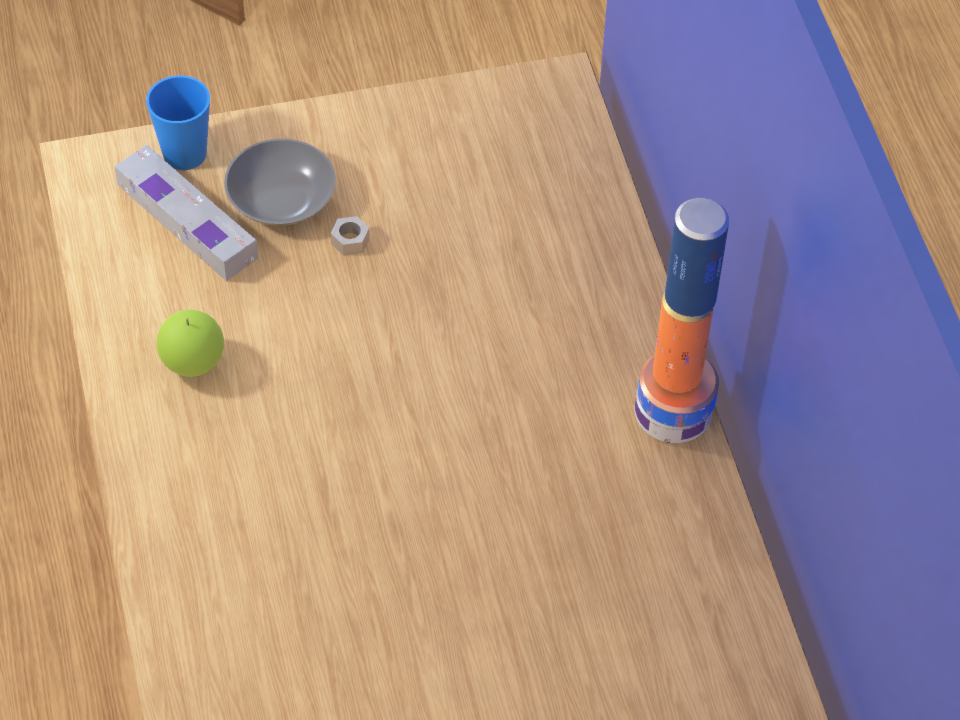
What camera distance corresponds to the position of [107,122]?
370.9 cm

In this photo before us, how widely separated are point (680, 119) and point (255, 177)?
50.8cm

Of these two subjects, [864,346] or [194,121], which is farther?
[194,121]

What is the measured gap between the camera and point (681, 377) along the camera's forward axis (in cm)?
252.7

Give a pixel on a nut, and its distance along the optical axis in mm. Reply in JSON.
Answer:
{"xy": [347, 228], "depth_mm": 2755}

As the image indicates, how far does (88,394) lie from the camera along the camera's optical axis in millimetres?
2624

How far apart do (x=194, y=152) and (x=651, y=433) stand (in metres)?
0.64

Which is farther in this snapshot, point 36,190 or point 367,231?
point 36,190

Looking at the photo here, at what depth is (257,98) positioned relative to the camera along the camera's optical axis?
12.283ft

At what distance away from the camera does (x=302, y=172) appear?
9.201 feet

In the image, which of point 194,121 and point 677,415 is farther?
point 194,121

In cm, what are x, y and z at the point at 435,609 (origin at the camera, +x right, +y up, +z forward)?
(-4.6, -25.7, 247.5)

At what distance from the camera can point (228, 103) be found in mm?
3737

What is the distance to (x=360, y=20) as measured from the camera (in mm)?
3845

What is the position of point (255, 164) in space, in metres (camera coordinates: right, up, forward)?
(-0.262, 0.228, 2.801)

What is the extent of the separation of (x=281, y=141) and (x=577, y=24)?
1.15 m

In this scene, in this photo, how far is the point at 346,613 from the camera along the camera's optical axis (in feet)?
8.11

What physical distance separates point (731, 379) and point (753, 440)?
0.08 m

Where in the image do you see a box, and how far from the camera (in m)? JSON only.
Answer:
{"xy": [186, 212], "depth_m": 2.731}
